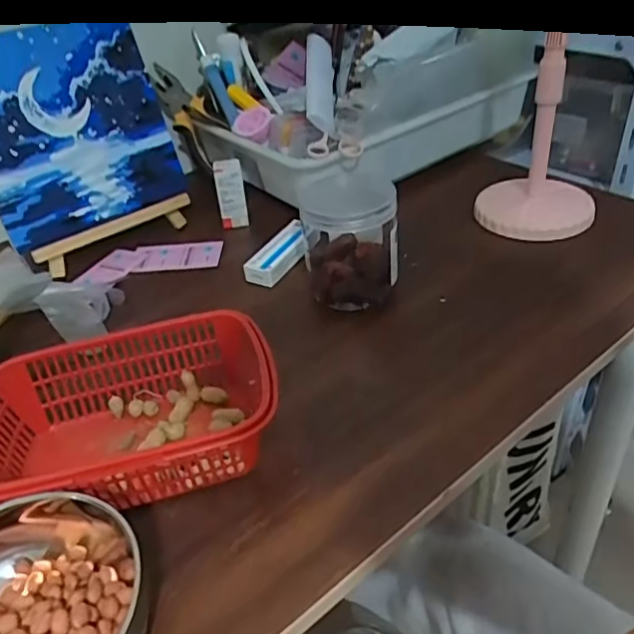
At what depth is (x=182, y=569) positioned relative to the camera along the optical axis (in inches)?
13.83

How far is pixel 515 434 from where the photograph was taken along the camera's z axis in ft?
1.353

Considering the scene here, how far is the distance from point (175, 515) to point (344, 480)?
0.371 ft

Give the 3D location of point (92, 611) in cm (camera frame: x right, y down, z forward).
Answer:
(-11.6, 15.2, 30.0)

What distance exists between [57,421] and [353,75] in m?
0.450

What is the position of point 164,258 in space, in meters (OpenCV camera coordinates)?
(-0.164, -0.063, 0.626)

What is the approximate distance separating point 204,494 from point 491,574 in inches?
13.55

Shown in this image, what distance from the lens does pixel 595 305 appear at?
1.660 feet

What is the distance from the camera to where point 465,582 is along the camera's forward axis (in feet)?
1.935

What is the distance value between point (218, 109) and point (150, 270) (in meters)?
0.221

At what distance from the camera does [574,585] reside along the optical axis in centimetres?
56.1

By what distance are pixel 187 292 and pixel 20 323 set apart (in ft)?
0.525

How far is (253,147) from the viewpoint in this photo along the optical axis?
639 mm

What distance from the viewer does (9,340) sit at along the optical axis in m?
0.561

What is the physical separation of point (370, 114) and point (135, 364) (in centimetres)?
37.3

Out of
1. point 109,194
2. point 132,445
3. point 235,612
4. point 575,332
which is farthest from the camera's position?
point 109,194

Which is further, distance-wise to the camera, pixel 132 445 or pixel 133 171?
pixel 133 171

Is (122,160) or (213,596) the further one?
(122,160)

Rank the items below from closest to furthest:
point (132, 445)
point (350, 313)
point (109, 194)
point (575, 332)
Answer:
point (132, 445), point (575, 332), point (350, 313), point (109, 194)

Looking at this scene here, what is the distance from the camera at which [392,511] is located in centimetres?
36.9

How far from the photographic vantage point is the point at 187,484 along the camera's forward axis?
0.385 metres

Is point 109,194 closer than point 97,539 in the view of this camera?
No

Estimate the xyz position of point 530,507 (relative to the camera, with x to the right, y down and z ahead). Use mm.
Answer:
(365, 326, 989)
